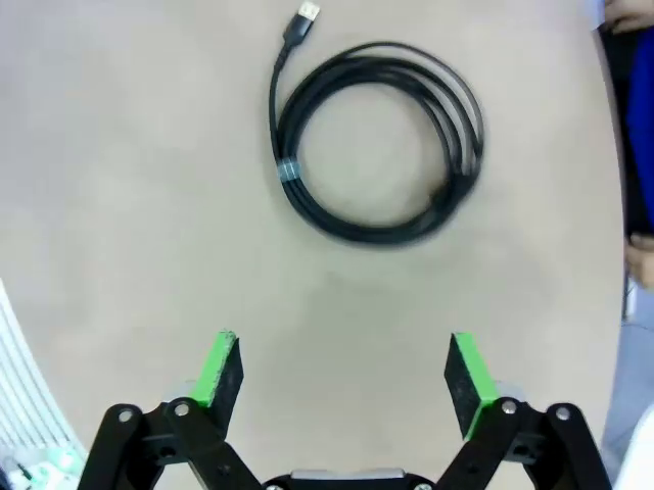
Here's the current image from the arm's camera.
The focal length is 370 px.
Operator: Work out whether pixel column 611, row 436 or pixel column 446, row 323 is the more distant one.
Robot: pixel column 611, row 436
Operator: Camera distance of pixel column 273, row 109 in meters? Digits only.
Robot: 0.229
Operator: depth check: pixel column 510, row 136 vs pixel column 75, row 202, which is farther
Robot: pixel column 510, row 136
Operator: What's the spatial distance between pixel column 446, row 323 and pixel column 611, row 436 in meters? Digits only.
Robot: 2.317
